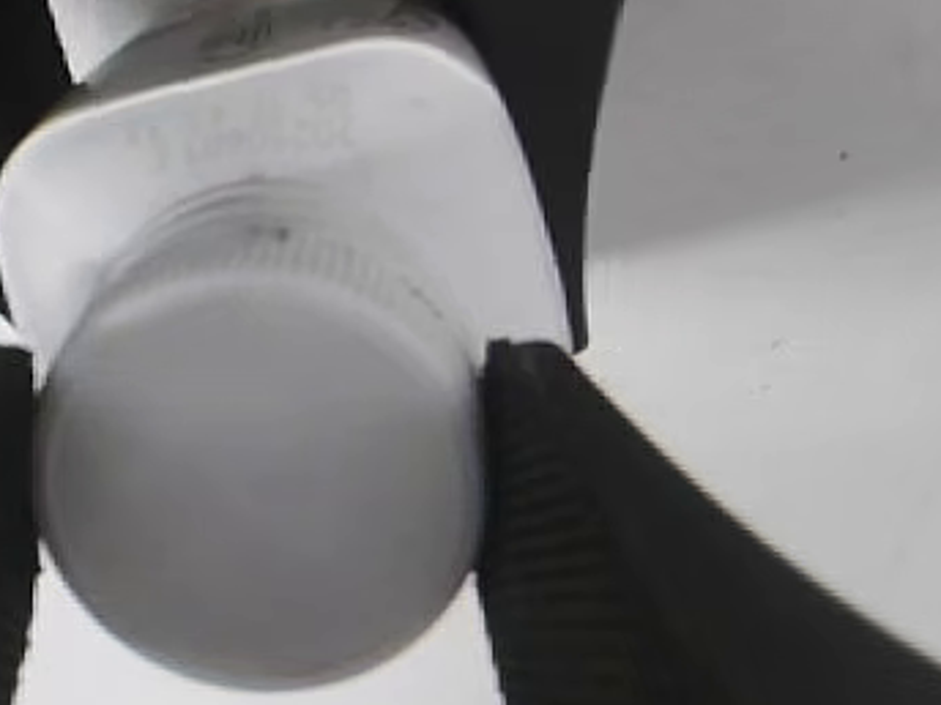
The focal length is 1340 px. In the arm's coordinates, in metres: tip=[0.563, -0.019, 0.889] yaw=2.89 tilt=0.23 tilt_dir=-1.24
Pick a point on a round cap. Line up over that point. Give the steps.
Round cap: pixel (258, 493)
Going straight down, the gripper lands at: (264, 447)
Error right in the image ≈ 0.001 m
Error up in the image ≈ 0.000 m
Image right, in the arm's axes = (cos(yaw), sin(yaw)) = (cos(2.89), sin(2.89)) = (-0.969, 0.249)
Image up, in the arm's axes = (-sin(yaw), cos(yaw)) = (-0.249, -0.969)
Move = error right × image right + error up × image up = 0.001 × (-0.969, 0.249) + 0.000 × (-0.249, -0.969) = (-0.001, 0.000) m
New position = tip + move = (0.563, -0.019) + (-0.001, 0.000) = (0.562, -0.019) m
Length of the move = √((-0.001)² + 0.000²) = 0.001 m
Lined up already (within 0.02 m)? 0.001 < 0.02, so yes
